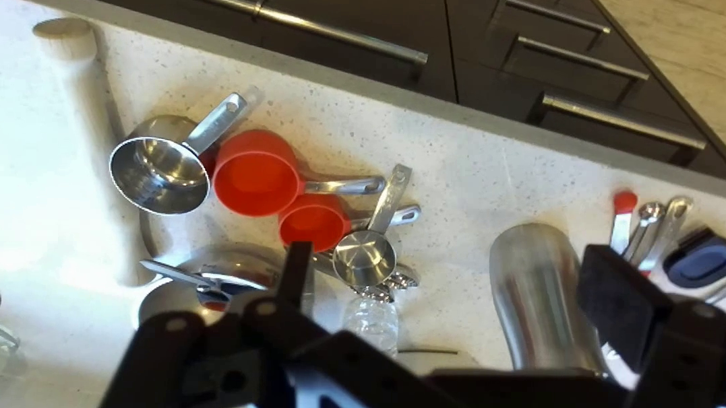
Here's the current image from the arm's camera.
How far apart, point to point, are the point at column 234, row 218 and the point at column 249, row 199 in cm? Digits only.
Answer: 6.3
How far apart, point to point, are the point at column 712, row 235 and the point at column 253, row 159 in cm? Digits only.
Answer: 43.2
How far apart, point to point, are the point at column 707, row 406 and the point at column 520, row 385 in cm? Digits only.
Answer: 2.9
The point at column 234, row 218 is how far from the camera in cm? Digits only.
Answer: 50.6
